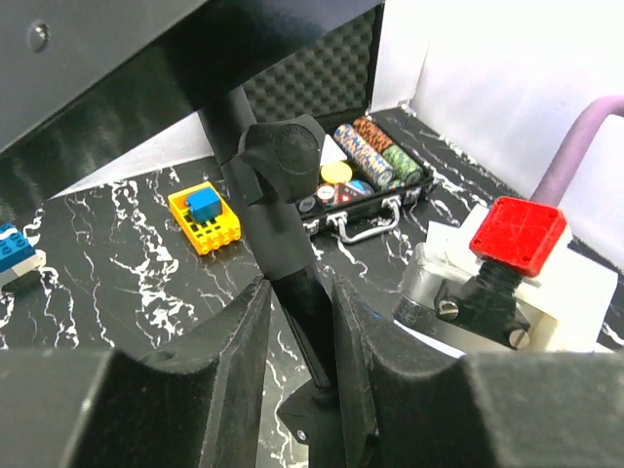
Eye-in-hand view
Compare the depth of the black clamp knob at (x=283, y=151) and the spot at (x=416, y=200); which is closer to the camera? the black clamp knob at (x=283, y=151)
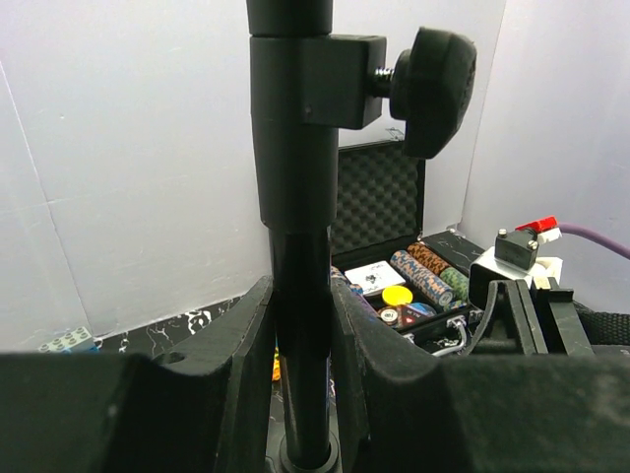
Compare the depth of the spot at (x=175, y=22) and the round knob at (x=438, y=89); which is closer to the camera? the round knob at (x=438, y=89)
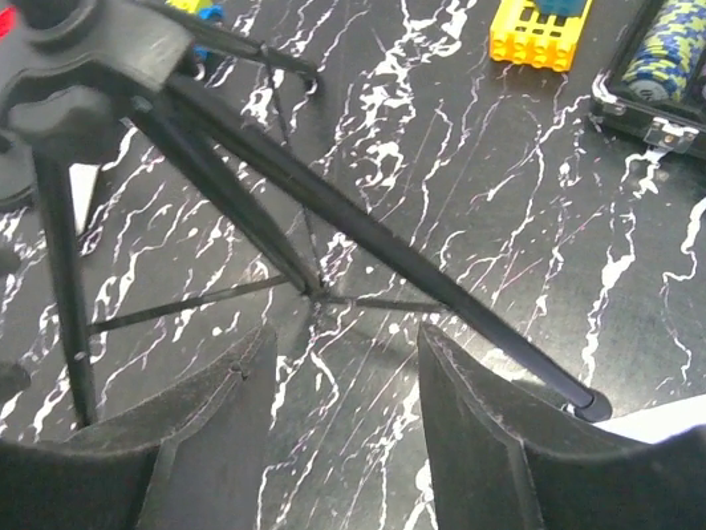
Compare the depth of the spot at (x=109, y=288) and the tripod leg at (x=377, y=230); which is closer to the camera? the tripod leg at (x=377, y=230)
